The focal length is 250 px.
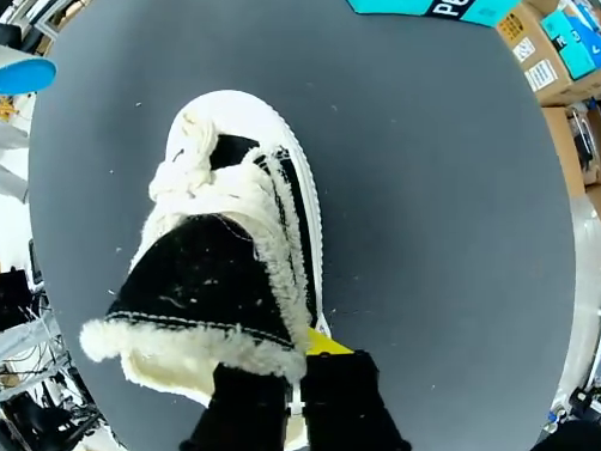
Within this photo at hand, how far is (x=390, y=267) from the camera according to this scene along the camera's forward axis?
18.5cm

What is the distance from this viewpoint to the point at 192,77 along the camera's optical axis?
0.187 metres

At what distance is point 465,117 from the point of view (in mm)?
186

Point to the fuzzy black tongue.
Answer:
(207, 282)

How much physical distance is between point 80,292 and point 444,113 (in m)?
0.408

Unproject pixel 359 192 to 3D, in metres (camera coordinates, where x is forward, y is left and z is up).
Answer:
(0.186, -0.045, 0.025)

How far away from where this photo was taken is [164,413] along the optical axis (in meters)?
0.184

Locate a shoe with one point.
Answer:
[254, 159]

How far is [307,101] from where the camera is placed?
186 millimetres

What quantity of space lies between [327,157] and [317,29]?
137mm

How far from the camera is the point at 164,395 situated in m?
0.184

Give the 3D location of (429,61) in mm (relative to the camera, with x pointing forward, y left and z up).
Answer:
(187, -129, 164)

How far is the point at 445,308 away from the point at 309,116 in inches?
7.78

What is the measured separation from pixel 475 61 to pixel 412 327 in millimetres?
292

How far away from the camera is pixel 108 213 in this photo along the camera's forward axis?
186 millimetres

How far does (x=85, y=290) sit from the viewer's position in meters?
0.186
